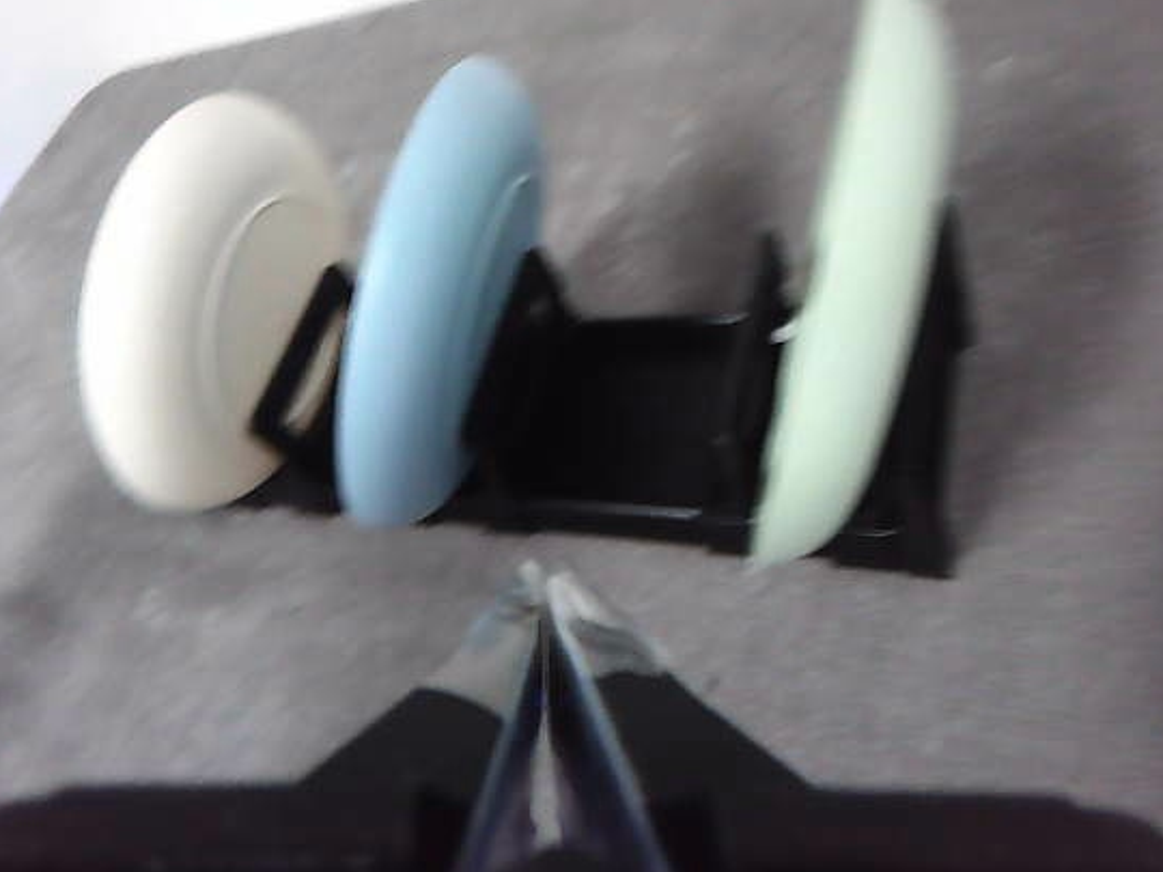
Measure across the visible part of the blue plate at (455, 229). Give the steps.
Actual size ≈ 18.1 cm
Opposite edges: (366, 524), (504, 69)
Apparent size = sqrt((504 - 366)^2 + (524 - 69)^2) = 475 px
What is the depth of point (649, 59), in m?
0.620
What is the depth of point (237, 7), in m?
0.885
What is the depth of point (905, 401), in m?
0.311
